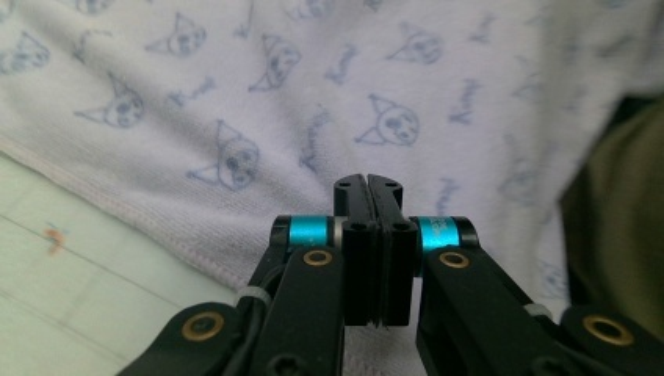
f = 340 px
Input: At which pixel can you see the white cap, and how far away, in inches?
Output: This photo doesn't show any white cap.
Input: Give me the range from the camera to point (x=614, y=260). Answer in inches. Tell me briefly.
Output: Approximately 7.5 inches.
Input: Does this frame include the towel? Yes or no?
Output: Yes.
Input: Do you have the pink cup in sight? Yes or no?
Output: No.
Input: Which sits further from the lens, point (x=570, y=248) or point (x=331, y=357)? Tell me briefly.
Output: That's point (x=570, y=248).
